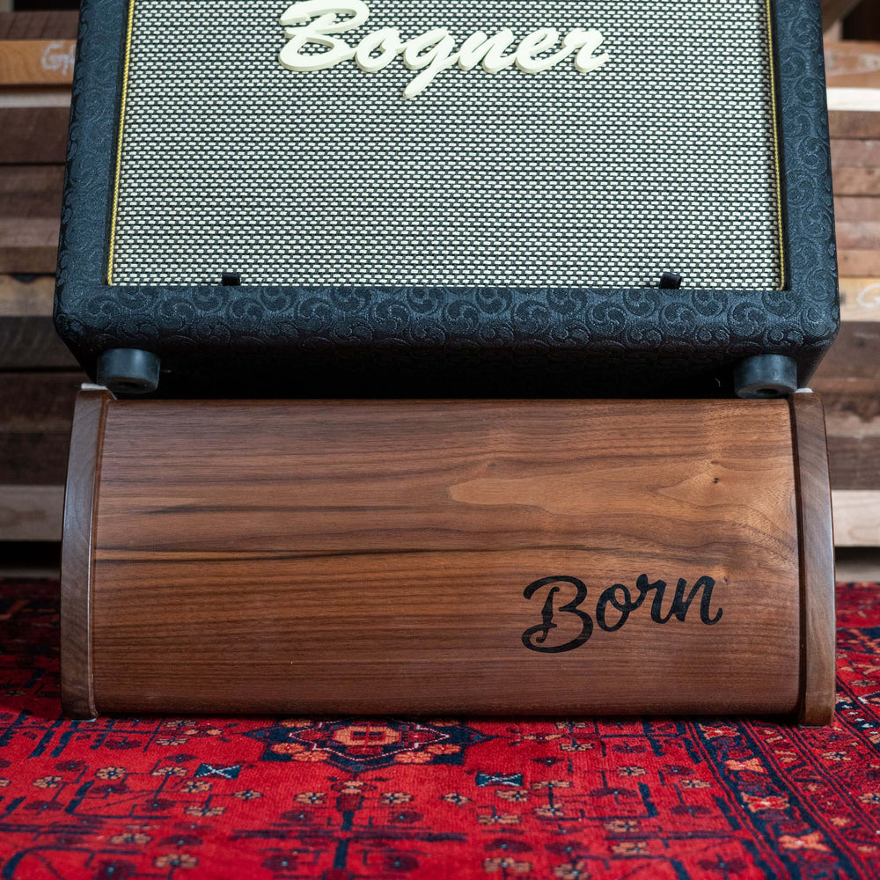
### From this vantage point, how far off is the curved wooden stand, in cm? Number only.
75

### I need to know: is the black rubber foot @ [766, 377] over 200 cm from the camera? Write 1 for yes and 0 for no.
0

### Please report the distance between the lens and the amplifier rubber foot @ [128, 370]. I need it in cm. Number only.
77

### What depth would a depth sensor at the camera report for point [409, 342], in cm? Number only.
77

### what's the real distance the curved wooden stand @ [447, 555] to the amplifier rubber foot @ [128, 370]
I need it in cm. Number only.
22

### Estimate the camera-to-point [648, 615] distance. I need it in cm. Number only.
75

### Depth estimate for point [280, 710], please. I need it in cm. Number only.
75

